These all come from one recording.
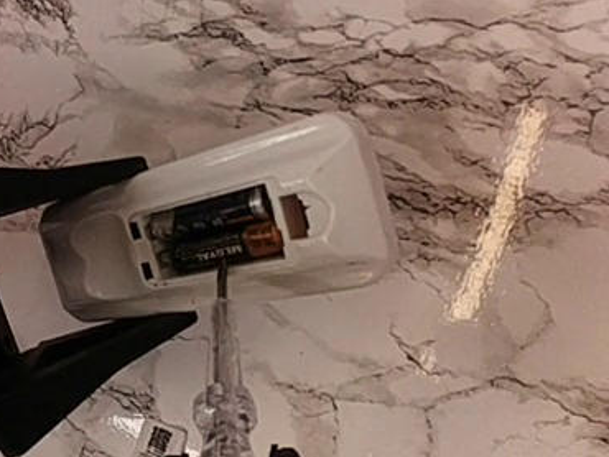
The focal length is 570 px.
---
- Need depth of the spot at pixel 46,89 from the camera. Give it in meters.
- The camera is 0.324 m from the spot at pixel 46,89.
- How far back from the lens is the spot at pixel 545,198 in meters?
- Estimated at 0.234 m.
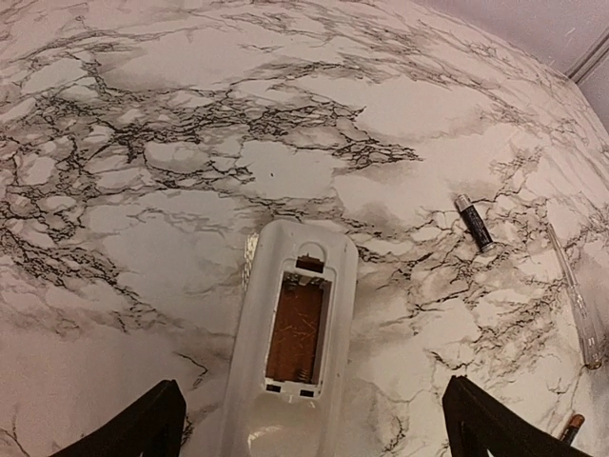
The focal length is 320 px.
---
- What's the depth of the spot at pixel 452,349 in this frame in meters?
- The depth is 0.163 m.
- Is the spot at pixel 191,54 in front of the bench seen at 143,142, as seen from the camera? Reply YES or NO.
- NO.
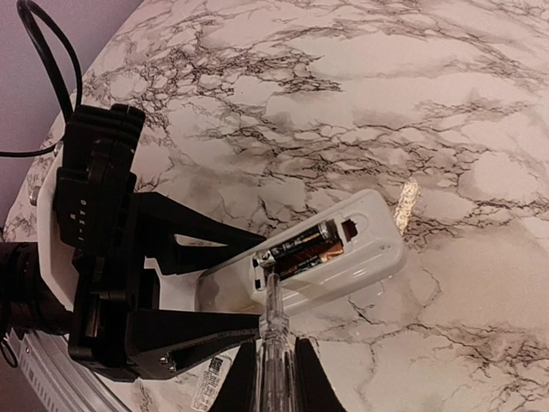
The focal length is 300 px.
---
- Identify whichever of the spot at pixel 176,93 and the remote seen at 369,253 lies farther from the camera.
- The farther one is the spot at pixel 176,93.
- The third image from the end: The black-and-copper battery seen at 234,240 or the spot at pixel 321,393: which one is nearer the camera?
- The black-and-copper battery seen at 234,240, I think.
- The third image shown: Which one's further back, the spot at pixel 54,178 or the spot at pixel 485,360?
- The spot at pixel 485,360.
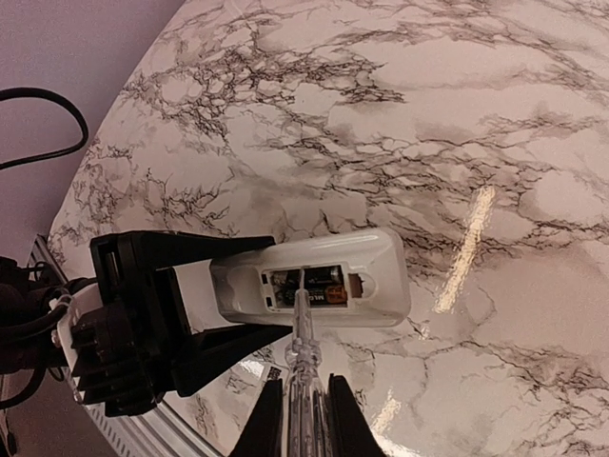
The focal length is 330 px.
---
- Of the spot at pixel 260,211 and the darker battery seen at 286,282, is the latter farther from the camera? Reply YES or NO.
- NO.
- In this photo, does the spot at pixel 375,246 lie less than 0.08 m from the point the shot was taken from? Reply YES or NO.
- NO.
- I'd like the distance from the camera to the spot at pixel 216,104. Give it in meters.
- 0.398 m or so.
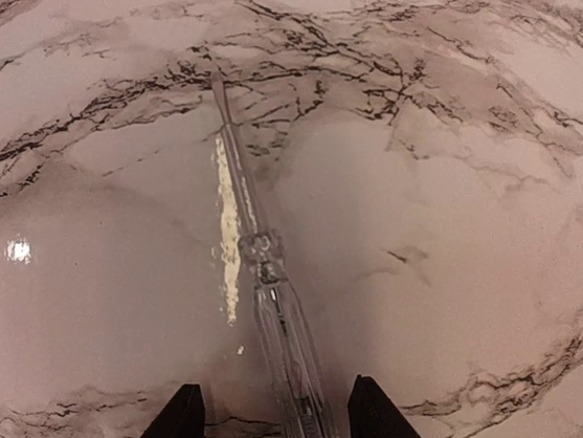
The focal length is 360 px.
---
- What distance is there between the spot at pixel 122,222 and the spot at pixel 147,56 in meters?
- Just about 0.064 m.
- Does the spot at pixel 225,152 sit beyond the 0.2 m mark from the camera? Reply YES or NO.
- NO.
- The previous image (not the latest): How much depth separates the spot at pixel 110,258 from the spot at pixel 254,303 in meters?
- About 0.029 m further away.
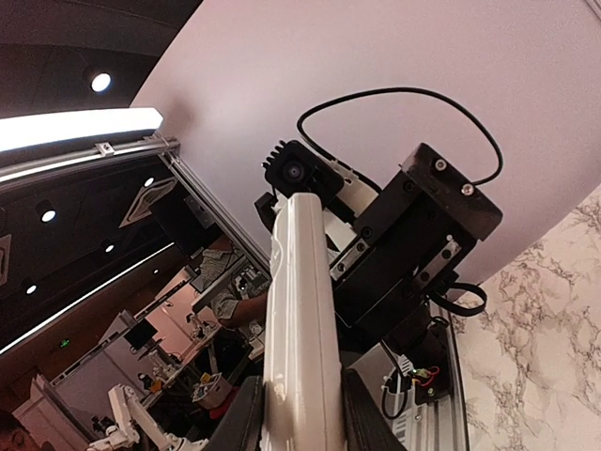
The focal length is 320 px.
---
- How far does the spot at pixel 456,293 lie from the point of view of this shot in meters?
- Maybe 0.654 m.
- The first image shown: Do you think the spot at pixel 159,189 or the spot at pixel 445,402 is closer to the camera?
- The closer one is the spot at pixel 159,189.
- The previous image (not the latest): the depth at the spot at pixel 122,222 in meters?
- The depth is 0.106 m.
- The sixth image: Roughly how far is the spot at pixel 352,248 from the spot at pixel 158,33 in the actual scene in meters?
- Close to 2.885 m.
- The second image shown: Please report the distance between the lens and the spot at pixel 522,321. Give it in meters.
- Estimated at 0.183 m.
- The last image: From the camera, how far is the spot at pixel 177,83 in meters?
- 0.744 m, roughly.
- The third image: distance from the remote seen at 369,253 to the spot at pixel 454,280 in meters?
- It's about 0.111 m.
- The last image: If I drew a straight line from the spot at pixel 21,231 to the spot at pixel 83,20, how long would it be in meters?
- They're about 2.201 m apart.
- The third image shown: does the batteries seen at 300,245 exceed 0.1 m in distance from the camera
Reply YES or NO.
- YES.
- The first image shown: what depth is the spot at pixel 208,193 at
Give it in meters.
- 0.162 m from the camera.
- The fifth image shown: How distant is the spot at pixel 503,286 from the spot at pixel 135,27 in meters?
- Best guess: 0.170 m.
